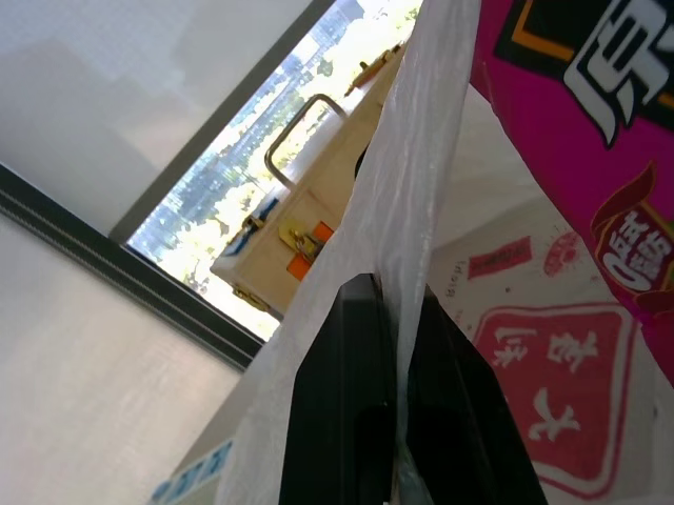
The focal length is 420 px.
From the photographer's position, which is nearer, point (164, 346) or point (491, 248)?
point (491, 248)

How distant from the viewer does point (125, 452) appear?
605 millimetres

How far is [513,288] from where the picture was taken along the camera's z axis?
0.837ft

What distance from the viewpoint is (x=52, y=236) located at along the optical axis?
0.635 m

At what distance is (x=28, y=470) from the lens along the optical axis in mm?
557

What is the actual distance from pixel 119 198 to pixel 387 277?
741mm

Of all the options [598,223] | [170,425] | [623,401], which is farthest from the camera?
[170,425]

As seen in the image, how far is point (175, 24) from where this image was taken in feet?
2.376

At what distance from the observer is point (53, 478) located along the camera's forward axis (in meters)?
0.565

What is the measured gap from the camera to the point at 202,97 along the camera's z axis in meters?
0.745

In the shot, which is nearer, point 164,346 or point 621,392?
point 621,392

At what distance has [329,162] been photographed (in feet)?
1.151

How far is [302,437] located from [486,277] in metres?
0.241

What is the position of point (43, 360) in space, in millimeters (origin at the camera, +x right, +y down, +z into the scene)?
(-415, 152, 586)

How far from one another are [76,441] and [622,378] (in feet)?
2.214

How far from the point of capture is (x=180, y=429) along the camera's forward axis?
64.1 centimetres

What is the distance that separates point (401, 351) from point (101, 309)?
0.680 meters

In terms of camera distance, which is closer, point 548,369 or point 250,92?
point 548,369

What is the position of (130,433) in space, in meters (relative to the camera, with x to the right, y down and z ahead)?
(-0.305, 0.269, 0.612)

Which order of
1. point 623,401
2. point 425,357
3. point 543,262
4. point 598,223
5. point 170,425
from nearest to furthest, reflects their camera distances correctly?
point 425,357
point 598,223
point 623,401
point 543,262
point 170,425

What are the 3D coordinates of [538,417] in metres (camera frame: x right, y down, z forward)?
(0.093, 0.075, 0.187)

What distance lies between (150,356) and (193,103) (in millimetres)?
443

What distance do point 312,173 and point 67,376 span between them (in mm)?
507
